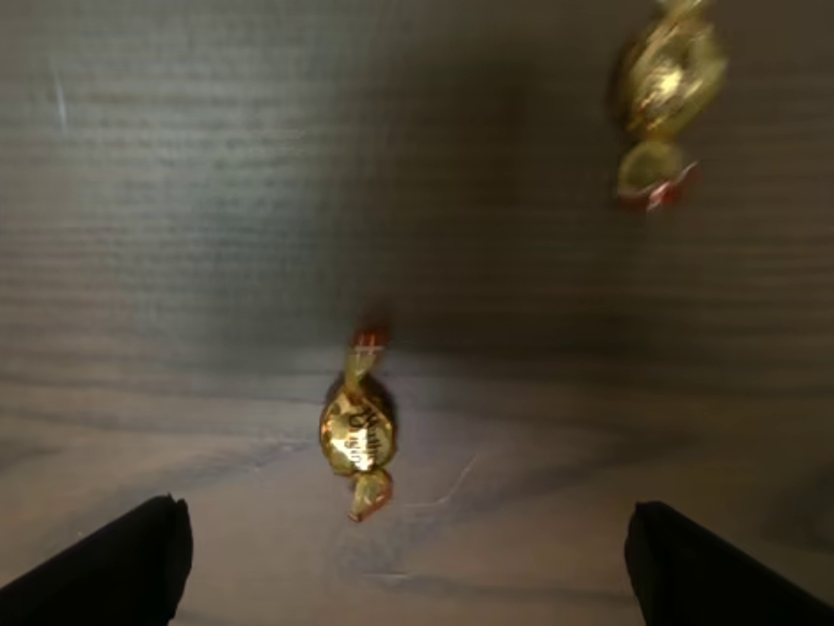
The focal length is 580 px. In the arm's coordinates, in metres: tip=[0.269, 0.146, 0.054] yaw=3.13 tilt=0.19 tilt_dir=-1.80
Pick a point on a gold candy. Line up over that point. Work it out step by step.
Gold candy: pixel (357, 431)
Going straight down, the gripper lands at: (409, 359)
Gap right in the image: about -0.014 m
Gap up in the image: about -0.016 m
Image right, in the arm's axes = (cos(yaw), sin(yaw)) = (cos(3.13), sin(3.13)) = (-1.000, 0.012)
Image up, in the arm's axes = (-sin(yaw), cos(yaw)) = (-0.012, -1.000)
Move = gap right * image right + gap up * image up = -0.014 * (-1.000, 0.012) + (-0.016) * (-0.012, -1.000) = (0.014, 0.016) m
New position = tip + move = (0.269, 0.146) + (0.014, 0.016) = (0.283, 0.162) m
Distance to move = sqrt(0.014^2 + 0.016^2) = 0.021 m
Lined up before the move (within 0.02 m)? 0.021 >= 0.02, so no
